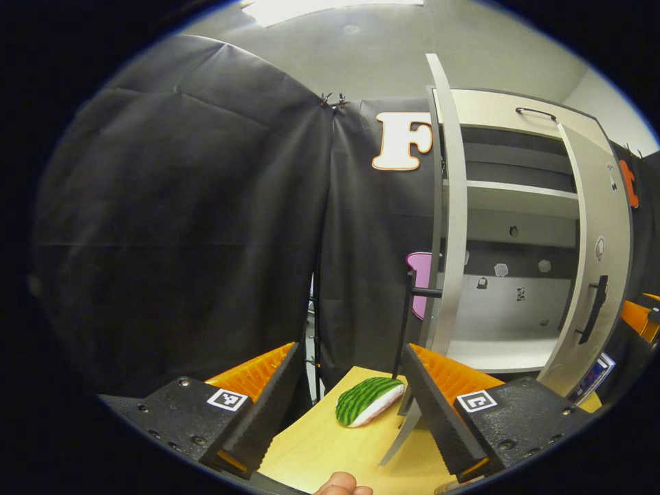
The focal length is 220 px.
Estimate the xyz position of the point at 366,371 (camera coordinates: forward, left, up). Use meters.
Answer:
(0.785, -0.139, -0.598)

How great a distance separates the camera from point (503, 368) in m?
0.29

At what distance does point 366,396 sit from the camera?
1.465 ft

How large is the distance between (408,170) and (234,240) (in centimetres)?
63.2

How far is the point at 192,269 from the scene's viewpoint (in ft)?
1.33

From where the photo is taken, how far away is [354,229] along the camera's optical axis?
2.635 ft

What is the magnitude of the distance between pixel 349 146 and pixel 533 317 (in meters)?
0.99

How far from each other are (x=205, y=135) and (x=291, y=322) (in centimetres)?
64.8

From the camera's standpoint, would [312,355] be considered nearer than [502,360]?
No

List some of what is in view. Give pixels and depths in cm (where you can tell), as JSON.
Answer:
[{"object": "black handle", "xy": [413, 292]}, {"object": "white cabinet", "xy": [509, 199], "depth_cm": 38.6}, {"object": "wooden table", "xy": [329, 447]}]

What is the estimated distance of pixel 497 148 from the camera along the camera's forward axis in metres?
0.41

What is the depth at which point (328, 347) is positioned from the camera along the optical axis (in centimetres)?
81.4

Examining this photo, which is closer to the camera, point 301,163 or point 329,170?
point 301,163

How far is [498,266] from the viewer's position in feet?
1.70

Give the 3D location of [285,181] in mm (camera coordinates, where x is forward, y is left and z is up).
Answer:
(614, 135, 218)

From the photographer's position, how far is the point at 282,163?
23.54 inches

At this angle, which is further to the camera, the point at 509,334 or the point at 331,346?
the point at 331,346

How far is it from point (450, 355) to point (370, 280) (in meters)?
0.44
